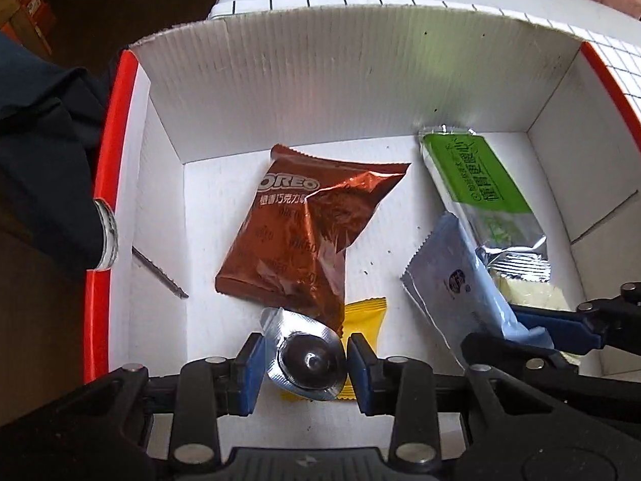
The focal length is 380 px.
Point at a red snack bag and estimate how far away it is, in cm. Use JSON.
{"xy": [310, 208], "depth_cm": 17.3}
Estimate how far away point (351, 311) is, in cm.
19.3
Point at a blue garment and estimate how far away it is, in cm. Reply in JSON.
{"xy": [38, 114], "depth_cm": 46.3}
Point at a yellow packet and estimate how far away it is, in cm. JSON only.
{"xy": [364, 317], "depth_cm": 19.0}
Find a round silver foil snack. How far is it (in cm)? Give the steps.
Pixel: (305, 352)
Endpoints: (288, 391), (312, 319)
Size in pixels = sqrt((312 - 288)^2 + (391 - 319)^2) = 76 px
Real size: about 3.3 cm
Distance from the camera = focal length * real size / size in pixels = 380 * 3.3 / 76 = 16.5 cm
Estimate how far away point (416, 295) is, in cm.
19.7
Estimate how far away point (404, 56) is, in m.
0.191
